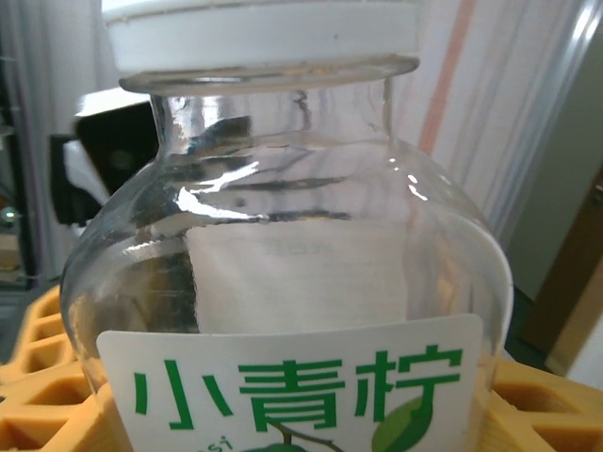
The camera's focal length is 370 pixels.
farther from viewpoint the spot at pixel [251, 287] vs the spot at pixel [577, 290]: the spot at pixel [577, 290]
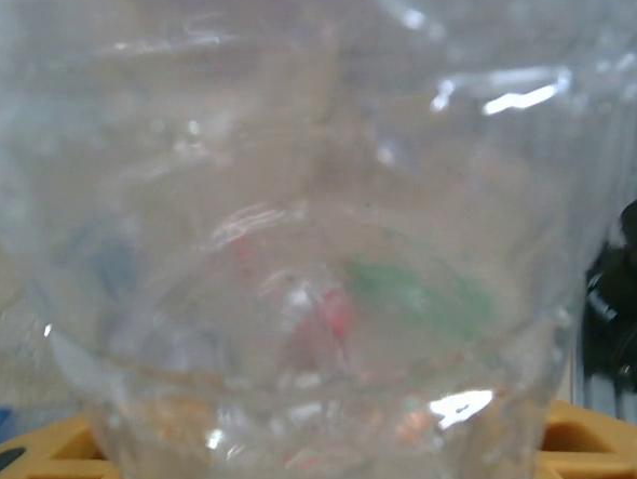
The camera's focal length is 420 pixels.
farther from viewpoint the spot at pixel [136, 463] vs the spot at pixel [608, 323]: the spot at pixel [608, 323]
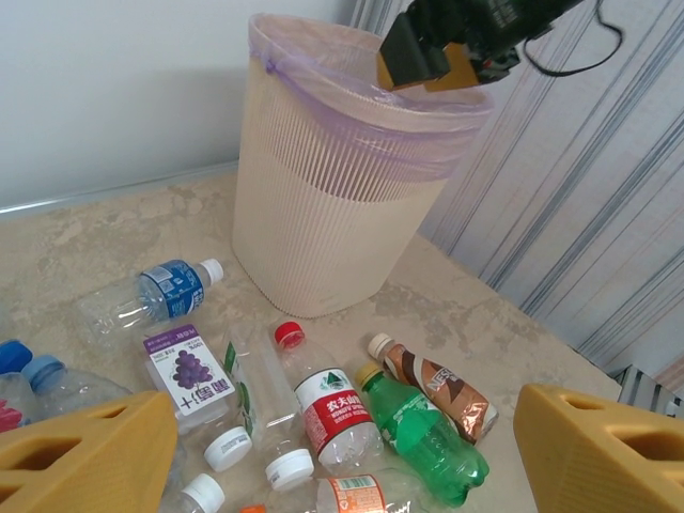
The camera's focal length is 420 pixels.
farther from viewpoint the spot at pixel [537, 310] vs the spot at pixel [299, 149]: the spot at pixel [537, 310]
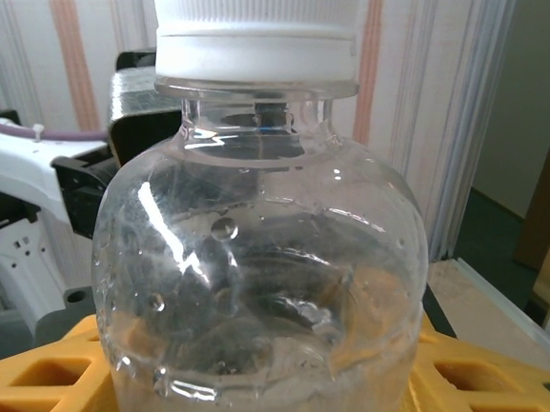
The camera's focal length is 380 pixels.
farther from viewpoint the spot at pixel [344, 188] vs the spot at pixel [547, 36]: the spot at pixel [547, 36]
